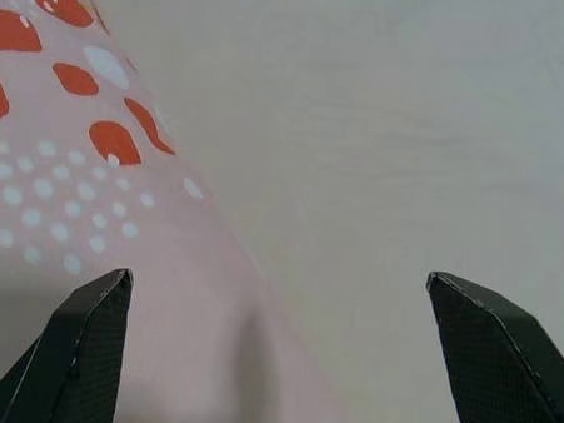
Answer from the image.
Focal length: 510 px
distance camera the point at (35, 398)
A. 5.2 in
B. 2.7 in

B.

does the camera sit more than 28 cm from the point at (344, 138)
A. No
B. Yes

B.

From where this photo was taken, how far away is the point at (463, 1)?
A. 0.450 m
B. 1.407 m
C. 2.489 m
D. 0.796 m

A.

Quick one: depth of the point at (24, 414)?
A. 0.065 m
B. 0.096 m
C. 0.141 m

A.

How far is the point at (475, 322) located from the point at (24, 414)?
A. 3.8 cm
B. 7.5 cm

B.

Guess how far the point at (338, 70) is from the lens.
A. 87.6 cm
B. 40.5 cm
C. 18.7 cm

B.

